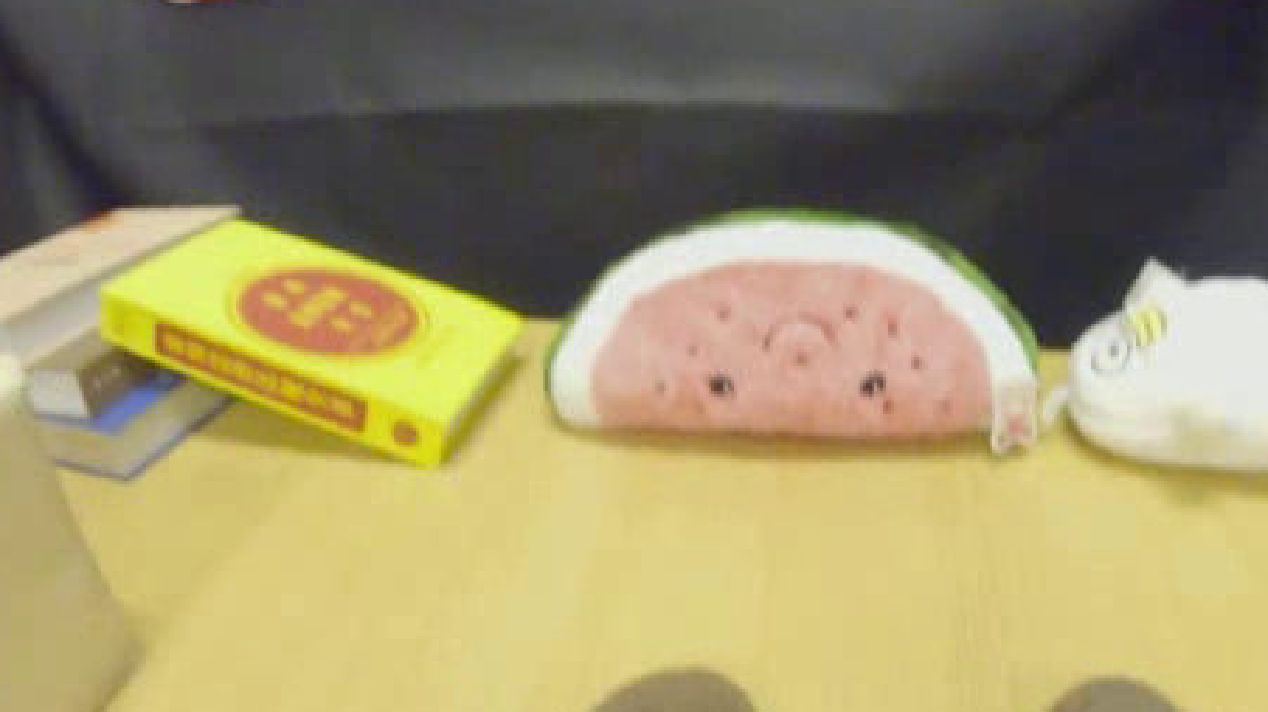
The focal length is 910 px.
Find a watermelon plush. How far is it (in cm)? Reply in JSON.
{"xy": [788, 325], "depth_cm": 52.5}
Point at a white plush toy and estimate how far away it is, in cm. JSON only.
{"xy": [1213, 381], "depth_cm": 48.7}
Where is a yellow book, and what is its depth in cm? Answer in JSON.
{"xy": [350, 344], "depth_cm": 54.4}
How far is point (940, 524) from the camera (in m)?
0.491
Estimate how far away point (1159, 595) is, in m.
0.421
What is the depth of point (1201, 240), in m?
0.799
